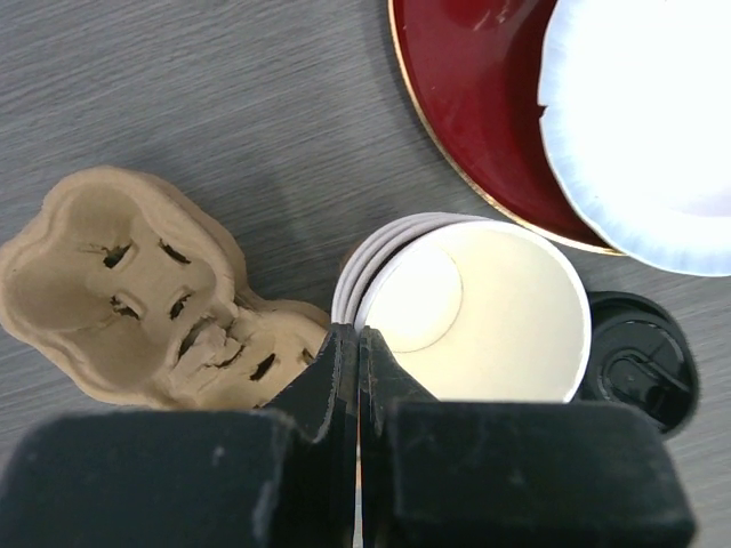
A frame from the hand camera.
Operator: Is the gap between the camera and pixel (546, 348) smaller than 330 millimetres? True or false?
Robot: True.
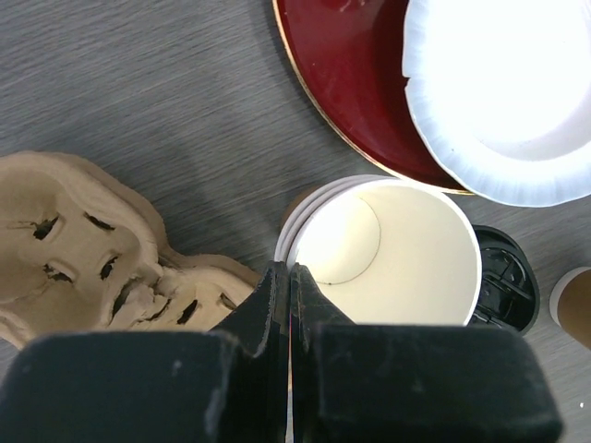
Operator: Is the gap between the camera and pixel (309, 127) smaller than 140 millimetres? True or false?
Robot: False.
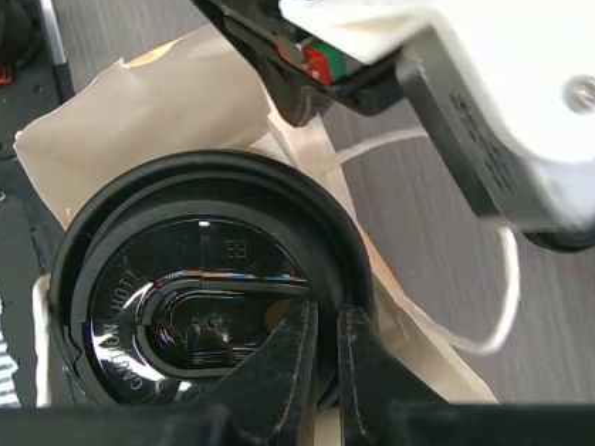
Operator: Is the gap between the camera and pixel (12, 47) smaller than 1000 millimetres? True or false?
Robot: True.
